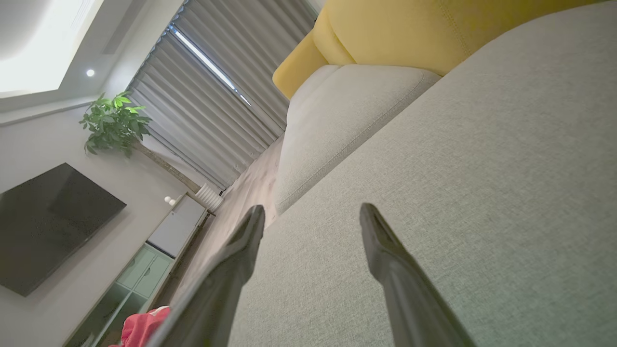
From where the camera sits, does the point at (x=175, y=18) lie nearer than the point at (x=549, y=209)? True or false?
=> False.
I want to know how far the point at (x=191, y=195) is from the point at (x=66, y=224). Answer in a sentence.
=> The distance from the point at (x=191, y=195) to the point at (x=66, y=224) is 125.8 cm.
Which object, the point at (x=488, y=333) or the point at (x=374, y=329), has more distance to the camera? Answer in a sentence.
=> Of the point at (x=488, y=333) and the point at (x=374, y=329), the camera is farther from the point at (x=374, y=329).
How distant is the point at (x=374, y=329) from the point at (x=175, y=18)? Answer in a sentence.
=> The estimated distance from the point at (x=374, y=329) to the point at (x=175, y=18) is 417.7 cm.
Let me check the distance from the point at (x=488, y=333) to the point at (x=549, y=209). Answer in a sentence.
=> A straight line from the point at (x=488, y=333) to the point at (x=549, y=209) would be 9.1 cm long.
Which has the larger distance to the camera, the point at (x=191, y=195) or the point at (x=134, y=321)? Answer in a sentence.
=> As for the point at (x=191, y=195) and the point at (x=134, y=321), the farther away is the point at (x=191, y=195).
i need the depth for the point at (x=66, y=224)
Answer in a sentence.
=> The depth of the point at (x=66, y=224) is 202.9 cm.
